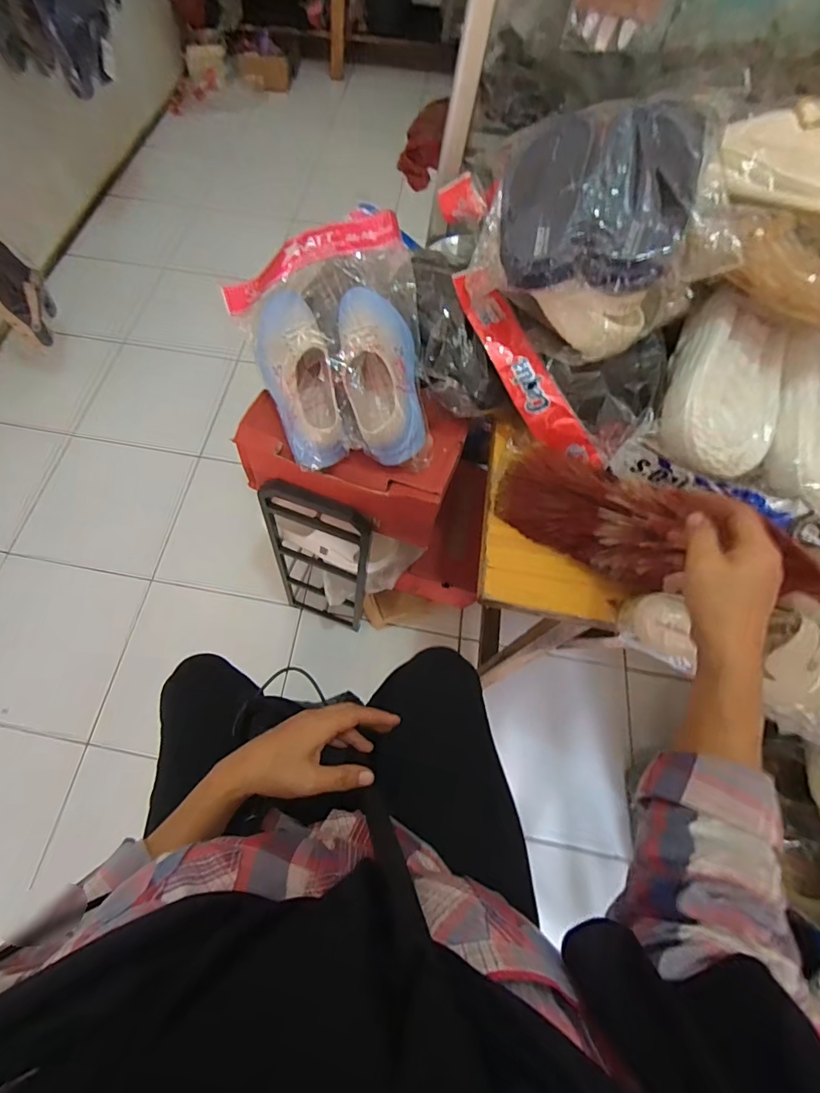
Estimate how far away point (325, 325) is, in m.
0.579
